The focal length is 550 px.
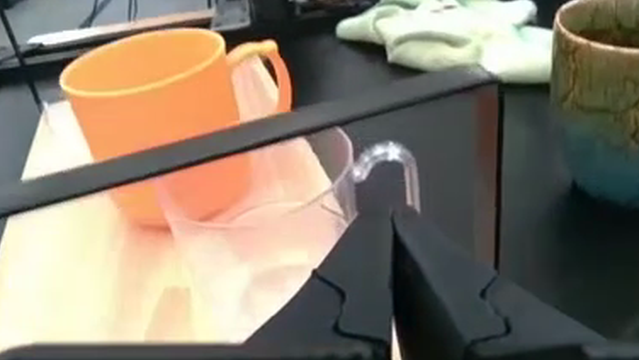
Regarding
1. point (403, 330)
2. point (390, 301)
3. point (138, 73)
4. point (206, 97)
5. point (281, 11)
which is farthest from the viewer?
point (281, 11)

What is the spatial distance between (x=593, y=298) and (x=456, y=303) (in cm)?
25.8

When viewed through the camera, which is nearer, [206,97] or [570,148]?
[206,97]

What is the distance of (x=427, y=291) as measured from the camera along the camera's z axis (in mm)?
75

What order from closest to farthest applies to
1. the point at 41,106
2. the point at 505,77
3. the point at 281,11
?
the point at 505,77 < the point at 41,106 < the point at 281,11

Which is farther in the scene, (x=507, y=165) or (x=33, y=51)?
(x=33, y=51)

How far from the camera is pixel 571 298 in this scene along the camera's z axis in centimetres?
28.9

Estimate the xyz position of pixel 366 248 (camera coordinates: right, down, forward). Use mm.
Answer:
(7, 10, 84)

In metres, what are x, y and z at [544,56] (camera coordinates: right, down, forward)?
(0.207, -0.113, 0.489)

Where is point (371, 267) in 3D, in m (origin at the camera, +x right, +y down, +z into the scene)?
(0.007, 0.012, 0.078)

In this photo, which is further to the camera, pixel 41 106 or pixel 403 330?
pixel 41 106

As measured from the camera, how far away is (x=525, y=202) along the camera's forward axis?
1.169 feet

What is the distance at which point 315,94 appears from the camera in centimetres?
52.9

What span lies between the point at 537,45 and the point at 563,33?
24.0cm

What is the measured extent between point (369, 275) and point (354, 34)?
0.585 meters

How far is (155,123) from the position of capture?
0.869 feet

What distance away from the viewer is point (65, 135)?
0.440 metres

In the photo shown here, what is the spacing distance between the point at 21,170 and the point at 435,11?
1.490ft

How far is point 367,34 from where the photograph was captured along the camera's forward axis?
0.615m

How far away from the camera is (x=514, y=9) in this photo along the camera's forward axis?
60.8 centimetres

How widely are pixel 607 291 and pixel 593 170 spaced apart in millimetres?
77

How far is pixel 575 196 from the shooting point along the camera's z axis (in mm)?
355

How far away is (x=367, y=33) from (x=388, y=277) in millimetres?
571
